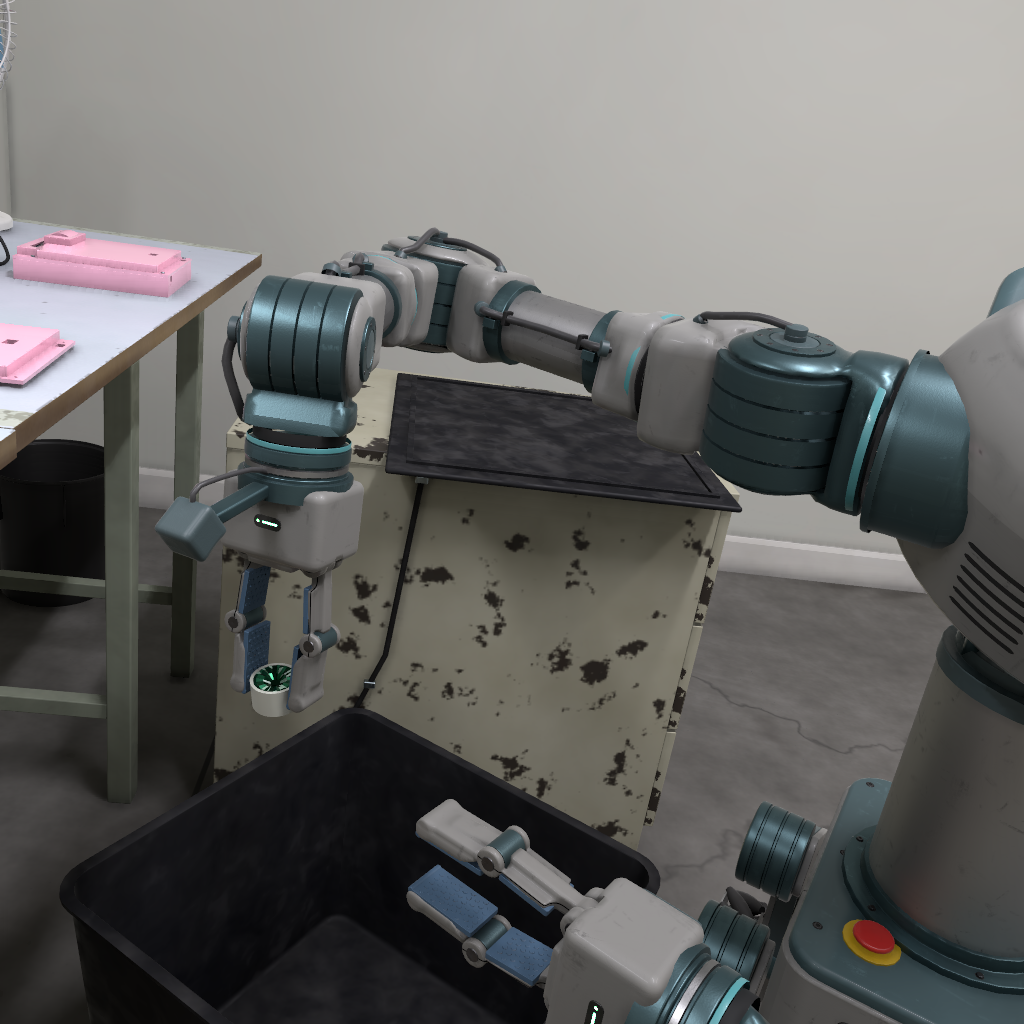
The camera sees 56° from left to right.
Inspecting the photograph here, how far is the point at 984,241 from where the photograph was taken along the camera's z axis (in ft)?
7.35

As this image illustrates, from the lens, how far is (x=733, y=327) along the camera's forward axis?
70.7 cm

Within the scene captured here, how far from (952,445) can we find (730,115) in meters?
1.74

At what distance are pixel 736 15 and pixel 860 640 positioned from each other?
141.9cm

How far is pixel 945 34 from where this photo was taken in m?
2.06

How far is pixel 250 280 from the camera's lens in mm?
2167

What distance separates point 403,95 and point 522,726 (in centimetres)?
141.4

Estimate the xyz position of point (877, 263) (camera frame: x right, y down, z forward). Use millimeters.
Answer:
(861, -585, 2243)

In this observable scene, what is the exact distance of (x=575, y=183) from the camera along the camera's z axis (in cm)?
213.2

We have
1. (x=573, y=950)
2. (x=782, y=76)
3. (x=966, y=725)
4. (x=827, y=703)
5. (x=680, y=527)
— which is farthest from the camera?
(x=782, y=76)

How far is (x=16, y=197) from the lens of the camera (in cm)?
207.0

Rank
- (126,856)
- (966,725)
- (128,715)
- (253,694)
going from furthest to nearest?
(128,715) → (126,856) → (966,725) → (253,694)

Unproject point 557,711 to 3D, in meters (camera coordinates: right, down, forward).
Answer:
(0.063, 0.276, 1.317)

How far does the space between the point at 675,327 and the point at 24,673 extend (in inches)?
55.38

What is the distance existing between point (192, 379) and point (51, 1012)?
880 millimetres

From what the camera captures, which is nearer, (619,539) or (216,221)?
(619,539)

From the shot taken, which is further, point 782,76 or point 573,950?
point 782,76

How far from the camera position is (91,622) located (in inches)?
71.64

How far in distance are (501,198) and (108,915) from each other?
1678 millimetres

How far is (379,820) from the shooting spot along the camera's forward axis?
1181mm

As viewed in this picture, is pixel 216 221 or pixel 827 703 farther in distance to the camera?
pixel 216 221

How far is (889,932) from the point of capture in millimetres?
799

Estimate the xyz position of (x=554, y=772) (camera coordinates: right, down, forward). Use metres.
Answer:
(0.060, 0.371, 1.355)
